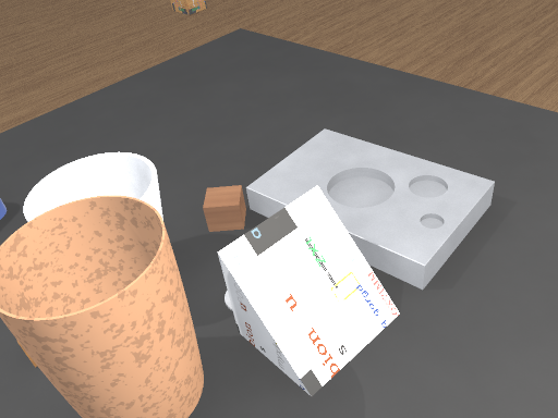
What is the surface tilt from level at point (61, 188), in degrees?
81
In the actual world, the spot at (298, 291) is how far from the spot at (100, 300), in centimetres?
11
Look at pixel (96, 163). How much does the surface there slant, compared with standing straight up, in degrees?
10
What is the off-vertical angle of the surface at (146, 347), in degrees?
2
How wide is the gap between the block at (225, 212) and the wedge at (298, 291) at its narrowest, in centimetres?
7
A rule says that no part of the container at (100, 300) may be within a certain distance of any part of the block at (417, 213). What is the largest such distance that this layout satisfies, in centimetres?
11
